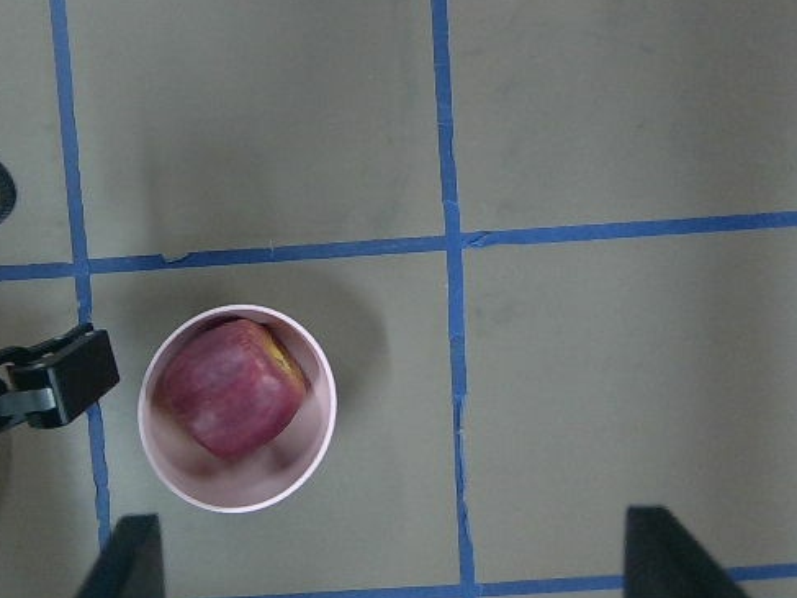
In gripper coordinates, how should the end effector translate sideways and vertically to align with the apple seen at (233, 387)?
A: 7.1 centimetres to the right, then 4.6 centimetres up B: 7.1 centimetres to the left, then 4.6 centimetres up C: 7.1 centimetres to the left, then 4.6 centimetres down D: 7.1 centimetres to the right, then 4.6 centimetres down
C
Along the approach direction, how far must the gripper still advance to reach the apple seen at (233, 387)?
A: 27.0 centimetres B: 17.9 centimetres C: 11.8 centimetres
A
